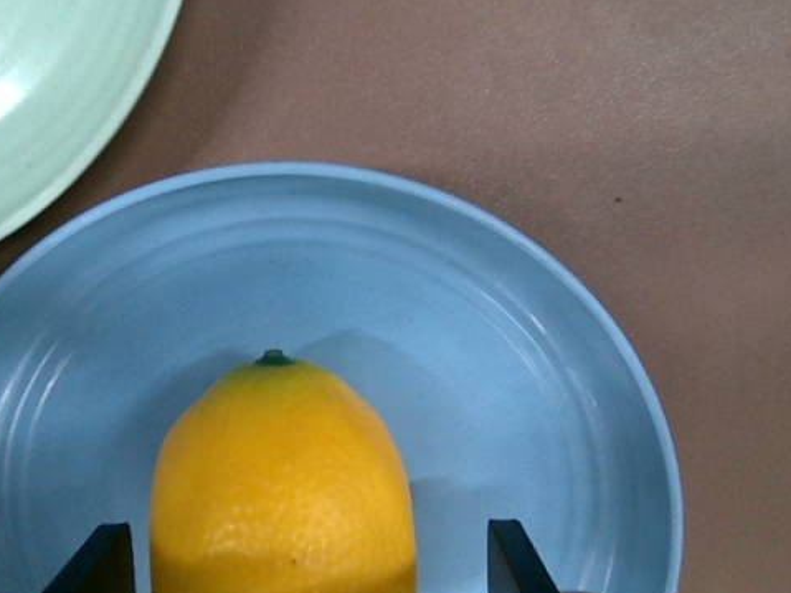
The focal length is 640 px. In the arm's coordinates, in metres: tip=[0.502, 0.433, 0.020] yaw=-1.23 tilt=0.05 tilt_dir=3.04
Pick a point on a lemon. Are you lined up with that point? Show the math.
Lemon: at (281, 532)
Spot straight below the gripper: (310, 535)
Offset right in the image ≈ -0.002 m
Offset up in the image ≈ 0.023 m
Image right, in the arm's axes = (cos(yaw), sin(yaw)) = (cos(-1.23), sin(-1.23)) = (0.334, -0.942)
Image up, in the arm's axes = (-sin(yaw), cos(yaw)) = (0.942, 0.334)
Move = offset right × image right + offset up × image up = -0.002 × (0.334, -0.942) + 0.023 × (0.942, 0.334) = (0.021, 0.010) m
Goal = tip + move = (0.502, 0.433) + (0.021, 0.010) = (0.523, 0.443) m
Length of the move = √(0.021² + 0.010²) = 0.023 m
Lined up (within 0.02 m)? 0.023 ≥ 0.02, so no
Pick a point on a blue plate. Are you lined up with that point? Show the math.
Blue plate: at (530, 367)
Spot straight below the gripper: (310, 535)
Offset right in the image ≈ 0.056 m
Offset up in the image ≈ 0.043 m
Image right, in the arm's axes = (cos(yaw), sin(yaw)) = (cos(-1.23), sin(-1.23)) = (0.334, -0.942)
Image up, in the arm's axes = (-sin(yaw), cos(yaw)) = (0.942, 0.334)
Move = offset right × image right + offset up × image up = 0.056 × (0.334, -0.942) + 0.043 × (0.942, 0.334) = (0.059, -0.038) m
Goal = tip + move = (0.502, 0.433) + (0.059, -0.038) = (0.561, 0.395) m
Length of the move = √(0.059² + (-0.038)²) = 0.070 m
Lined up (within 0.02 m)? 0.070 ≥ 0.02, so no
